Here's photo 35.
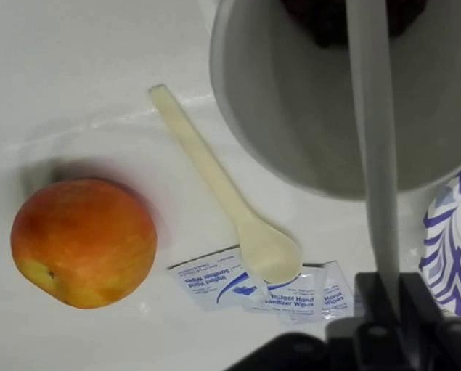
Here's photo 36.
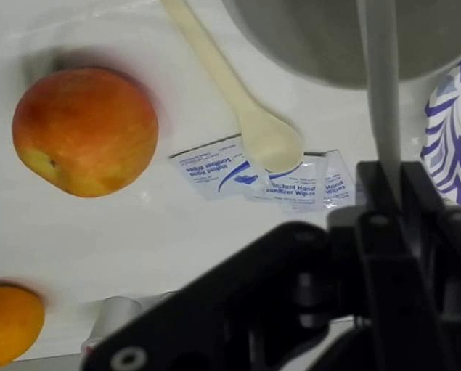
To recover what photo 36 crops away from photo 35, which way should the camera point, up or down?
up

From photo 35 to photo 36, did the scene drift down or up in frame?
up

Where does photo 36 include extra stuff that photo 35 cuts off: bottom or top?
bottom

